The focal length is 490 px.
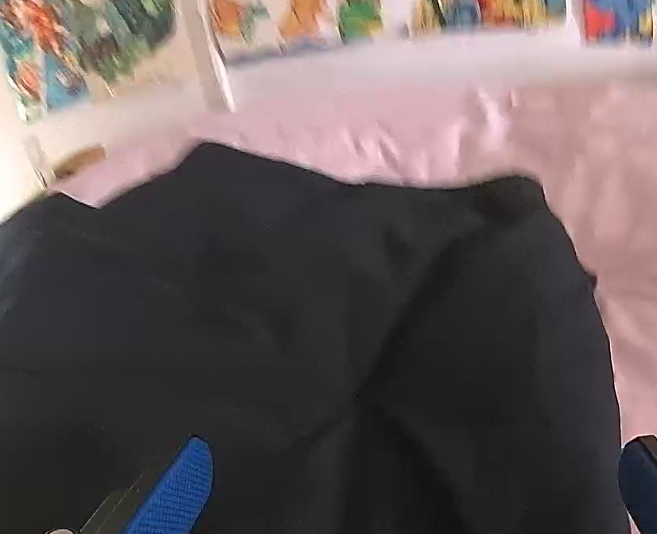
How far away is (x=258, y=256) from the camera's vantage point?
24.0 centimetres

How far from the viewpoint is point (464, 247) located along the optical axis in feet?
0.759

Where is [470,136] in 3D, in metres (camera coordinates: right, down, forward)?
(0.163, -0.155, 0.545)

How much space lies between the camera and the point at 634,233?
32.3 centimetres

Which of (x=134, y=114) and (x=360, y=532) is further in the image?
(x=134, y=114)

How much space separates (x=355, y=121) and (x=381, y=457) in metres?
0.512

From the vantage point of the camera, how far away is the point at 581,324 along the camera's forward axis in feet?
0.635

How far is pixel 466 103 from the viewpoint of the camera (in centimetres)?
58.7

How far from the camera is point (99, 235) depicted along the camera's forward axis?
26.5 cm

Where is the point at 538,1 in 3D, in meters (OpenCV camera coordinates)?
(0.268, -0.369, 0.553)

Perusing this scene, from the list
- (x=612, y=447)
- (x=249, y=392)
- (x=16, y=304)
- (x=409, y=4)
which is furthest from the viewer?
(x=409, y=4)

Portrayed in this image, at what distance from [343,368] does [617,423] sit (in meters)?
0.116

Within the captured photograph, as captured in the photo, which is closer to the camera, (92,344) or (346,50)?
(92,344)

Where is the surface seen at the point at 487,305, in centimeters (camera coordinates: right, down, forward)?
(6.8, 1.6, 20.2)

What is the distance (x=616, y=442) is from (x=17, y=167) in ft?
4.196

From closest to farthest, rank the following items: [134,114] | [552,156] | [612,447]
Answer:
1. [612,447]
2. [552,156]
3. [134,114]

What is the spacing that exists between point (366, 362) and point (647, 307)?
0.208 meters

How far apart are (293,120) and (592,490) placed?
0.587 metres

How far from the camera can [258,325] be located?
21.1 cm

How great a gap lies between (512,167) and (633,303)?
22.7 centimetres

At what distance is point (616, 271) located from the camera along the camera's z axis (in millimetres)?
311

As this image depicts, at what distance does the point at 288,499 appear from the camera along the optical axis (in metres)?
0.164

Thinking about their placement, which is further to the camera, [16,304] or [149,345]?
[16,304]
